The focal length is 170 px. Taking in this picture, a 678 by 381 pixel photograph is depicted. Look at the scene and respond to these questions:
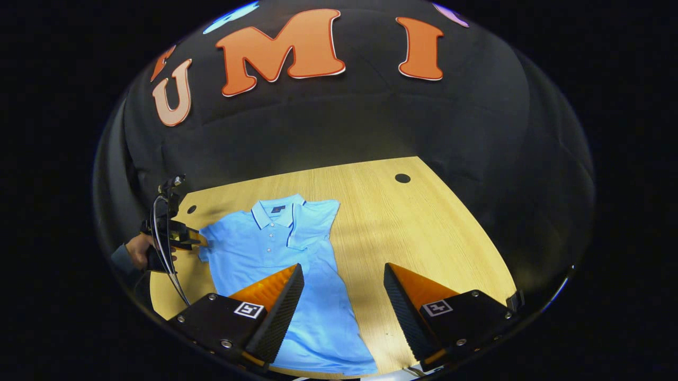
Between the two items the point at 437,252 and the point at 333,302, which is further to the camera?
the point at 437,252

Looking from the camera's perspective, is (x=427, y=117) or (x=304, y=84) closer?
(x=304, y=84)

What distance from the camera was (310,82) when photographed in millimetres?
349

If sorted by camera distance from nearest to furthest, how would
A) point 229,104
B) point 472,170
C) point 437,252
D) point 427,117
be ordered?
point 437,252, point 229,104, point 427,117, point 472,170

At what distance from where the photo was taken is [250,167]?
554 millimetres

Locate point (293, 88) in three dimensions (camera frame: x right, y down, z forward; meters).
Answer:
(-0.125, -0.323, 0.355)

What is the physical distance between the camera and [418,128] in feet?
1.629

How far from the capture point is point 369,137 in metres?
0.525

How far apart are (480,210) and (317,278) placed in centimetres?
77.5

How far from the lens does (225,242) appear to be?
35.6 cm

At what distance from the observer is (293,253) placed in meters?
0.331

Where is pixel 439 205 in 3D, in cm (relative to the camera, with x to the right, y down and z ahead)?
(27.1, 3.3, 40.7)

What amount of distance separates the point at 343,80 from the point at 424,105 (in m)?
0.265

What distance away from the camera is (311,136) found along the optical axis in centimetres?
49.7

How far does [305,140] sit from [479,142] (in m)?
0.626

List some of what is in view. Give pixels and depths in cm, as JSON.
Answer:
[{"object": "pale wood counter", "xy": [424, 222], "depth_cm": 37.1}, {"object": "shirt", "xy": [296, 248], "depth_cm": 33.3}]

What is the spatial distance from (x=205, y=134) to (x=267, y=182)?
0.315 meters

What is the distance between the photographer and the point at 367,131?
50.2 cm
